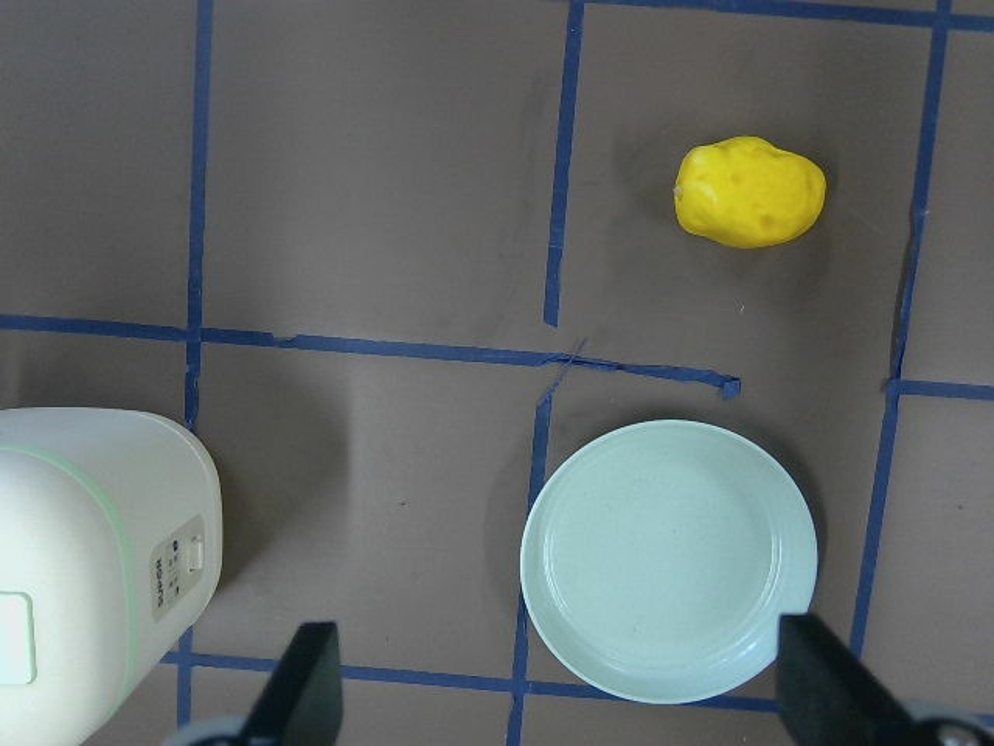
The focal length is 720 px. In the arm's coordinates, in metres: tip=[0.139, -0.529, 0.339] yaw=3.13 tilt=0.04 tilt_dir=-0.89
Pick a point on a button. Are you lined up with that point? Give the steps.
Button: pixel (16, 605)
Spot straight below the gripper: (533, 427)
Gap right in the picture ≈ -0.240 m
Gap up in the picture ≈ -0.054 m
Picture right, in the arm's axes = (cos(yaw), sin(yaw)) = (cos(3.13), sin(3.13)) = (-1.000, 0.012)
Picture up, in the arm's axes = (-sin(yaw), cos(yaw)) = (-0.012, -1.000)
Move = gap right · picture right + gap up · picture up = -0.240 · (-1.000, 0.012) + (-0.054) · (-0.012, -1.000) = (0.241, 0.051) m
Target = tip + move = (0.139, -0.529) + (0.241, 0.051) = (0.380, -0.478) m
Distance to move = √(0.241² + 0.051²) = 0.246 m
Lined up (within 0.02 m)? 0.246 ≥ 0.02, so no
